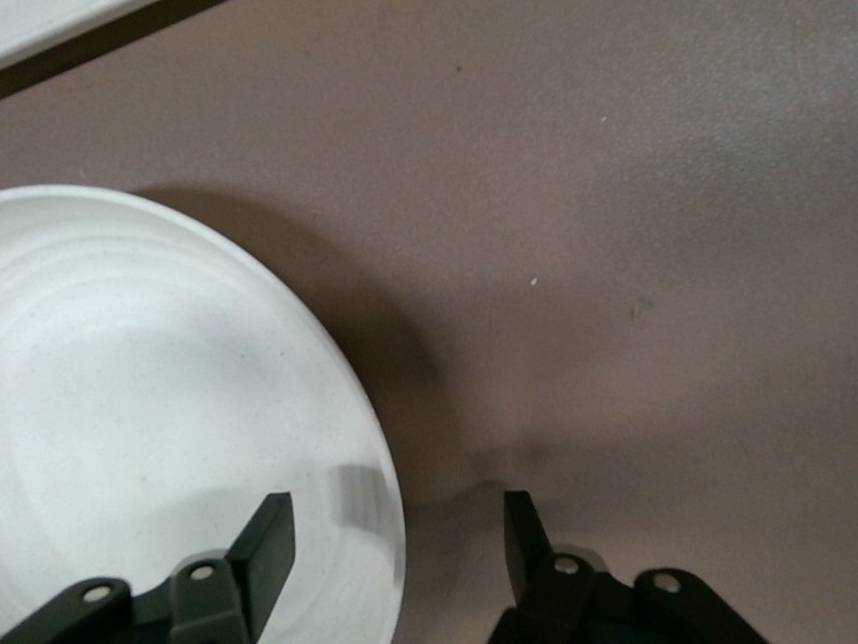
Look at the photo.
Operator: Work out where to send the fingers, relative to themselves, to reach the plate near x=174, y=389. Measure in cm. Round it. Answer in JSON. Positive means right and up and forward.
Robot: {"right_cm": -7, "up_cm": 4, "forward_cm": 1}
